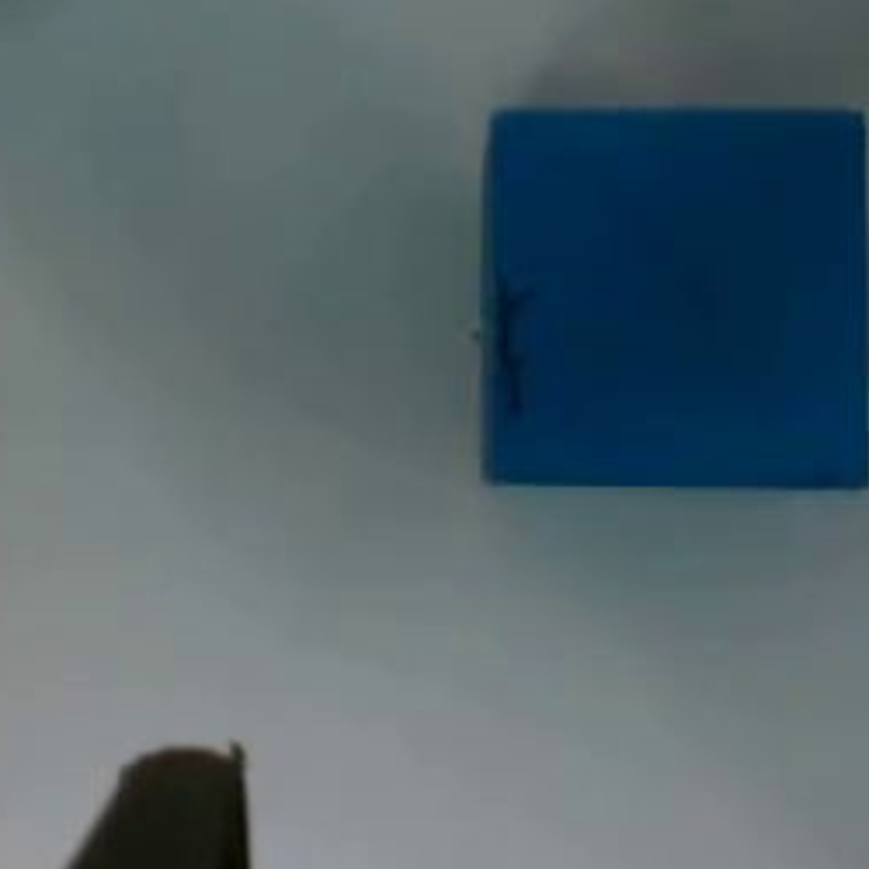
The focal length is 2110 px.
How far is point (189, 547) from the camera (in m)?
0.32
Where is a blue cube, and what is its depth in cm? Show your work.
Pixel: (676, 255)
Opposite edges: (484, 300), (867, 300)
Apparent size = 867 - 484 = 383 px
Real size ≈ 4.9 cm
Depth = focal length * real size / apparent size = 2110 * 4.9 / 383 = 27.0 cm
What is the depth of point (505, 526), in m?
0.32
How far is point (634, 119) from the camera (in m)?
0.28
